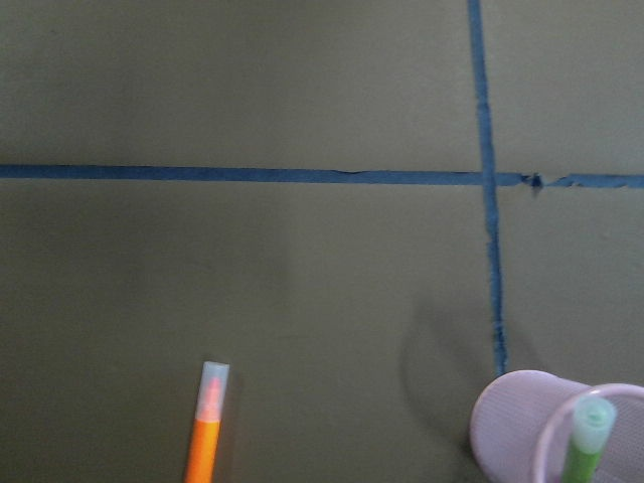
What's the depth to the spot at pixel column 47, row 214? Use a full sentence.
From the viewpoint of this photo, the spot at pixel column 47, row 214 is 330 millimetres away.
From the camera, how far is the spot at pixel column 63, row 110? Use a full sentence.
The depth at the spot at pixel column 63, row 110 is 344 millimetres.
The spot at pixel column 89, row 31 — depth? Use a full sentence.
In this image, the depth of the spot at pixel column 89, row 31 is roughly 355 millimetres.
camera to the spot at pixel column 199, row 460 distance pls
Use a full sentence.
The camera is separated from the spot at pixel column 199, row 460 by 299 millimetres.
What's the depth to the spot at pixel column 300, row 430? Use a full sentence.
The estimated depth of the spot at pixel column 300, row 430 from the camera is 308 millimetres.
